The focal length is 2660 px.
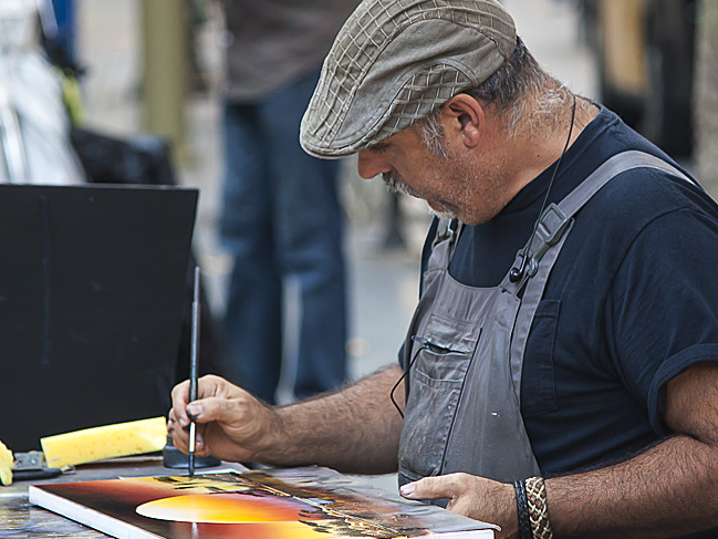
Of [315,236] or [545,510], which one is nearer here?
[545,510]

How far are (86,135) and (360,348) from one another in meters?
2.76

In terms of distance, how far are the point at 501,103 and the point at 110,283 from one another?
2.78 ft

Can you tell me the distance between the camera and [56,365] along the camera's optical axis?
14.8ft

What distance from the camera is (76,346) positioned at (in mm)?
4521

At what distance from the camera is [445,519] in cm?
338

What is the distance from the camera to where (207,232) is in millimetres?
15642

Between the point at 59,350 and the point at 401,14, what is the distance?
950mm

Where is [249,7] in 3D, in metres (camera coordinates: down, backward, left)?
(-0.96, -9.77, 0.40)

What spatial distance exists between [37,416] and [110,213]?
1.20ft

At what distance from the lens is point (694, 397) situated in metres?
3.63

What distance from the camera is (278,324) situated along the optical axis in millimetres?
9762

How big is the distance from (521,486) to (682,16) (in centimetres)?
1290

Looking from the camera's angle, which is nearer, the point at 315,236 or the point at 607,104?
the point at 315,236

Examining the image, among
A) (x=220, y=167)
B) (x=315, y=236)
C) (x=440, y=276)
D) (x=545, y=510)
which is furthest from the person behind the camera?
(x=220, y=167)

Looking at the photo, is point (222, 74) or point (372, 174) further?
point (222, 74)

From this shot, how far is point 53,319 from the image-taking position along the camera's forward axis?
14.7 ft

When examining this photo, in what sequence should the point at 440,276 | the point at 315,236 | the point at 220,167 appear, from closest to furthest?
the point at 440,276 < the point at 315,236 < the point at 220,167

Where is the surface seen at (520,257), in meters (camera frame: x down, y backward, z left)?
(-0.02, -4.04, -0.25)

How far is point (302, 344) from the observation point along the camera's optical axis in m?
9.43

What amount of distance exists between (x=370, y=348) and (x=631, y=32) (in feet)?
23.0

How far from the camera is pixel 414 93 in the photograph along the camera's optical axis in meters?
3.92

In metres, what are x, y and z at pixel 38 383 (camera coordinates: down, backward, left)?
(0.19, -4.48, 0.54)
